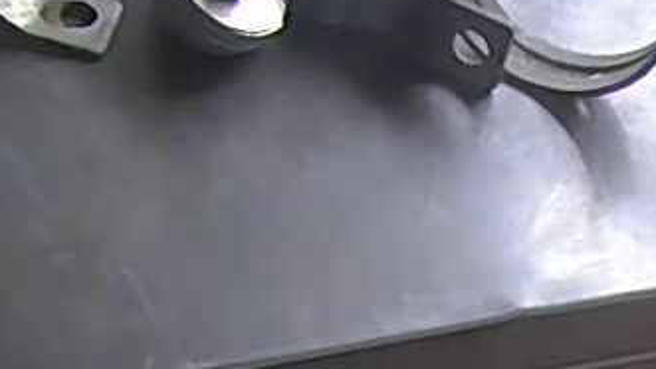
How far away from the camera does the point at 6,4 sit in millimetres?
264

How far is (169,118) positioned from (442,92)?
0.215ft

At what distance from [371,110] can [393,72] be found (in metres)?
0.01

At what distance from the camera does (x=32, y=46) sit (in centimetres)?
26.3

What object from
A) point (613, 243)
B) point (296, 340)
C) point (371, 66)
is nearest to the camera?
point (296, 340)

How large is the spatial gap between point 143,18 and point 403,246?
90 millimetres

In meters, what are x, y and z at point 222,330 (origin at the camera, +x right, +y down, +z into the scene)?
(-0.020, 0.028, 0.219)

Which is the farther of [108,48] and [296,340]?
[108,48]

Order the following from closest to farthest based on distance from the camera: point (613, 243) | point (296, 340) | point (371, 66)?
1. point (296, 340)
2. point (613, 243)
3. point (371, 66)

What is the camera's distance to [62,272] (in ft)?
0.73

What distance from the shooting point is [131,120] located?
0.839 feet

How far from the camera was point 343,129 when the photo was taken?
0.26 meters

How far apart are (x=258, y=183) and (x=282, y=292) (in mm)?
30

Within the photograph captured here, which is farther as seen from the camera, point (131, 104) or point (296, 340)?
point (131, 104)

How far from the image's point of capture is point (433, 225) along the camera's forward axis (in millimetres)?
244

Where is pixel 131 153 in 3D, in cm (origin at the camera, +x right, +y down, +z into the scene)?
(-4.3, -0.7, 24.9)

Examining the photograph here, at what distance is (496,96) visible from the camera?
0.27m

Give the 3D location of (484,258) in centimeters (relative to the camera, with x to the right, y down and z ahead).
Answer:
(3.3, 1.6, 23.9)

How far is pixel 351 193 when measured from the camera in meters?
0.25

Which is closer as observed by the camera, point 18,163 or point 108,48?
point 18,163

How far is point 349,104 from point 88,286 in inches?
3.14

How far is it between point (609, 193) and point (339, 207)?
0.203 feet

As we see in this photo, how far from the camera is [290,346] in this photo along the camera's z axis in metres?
0.22
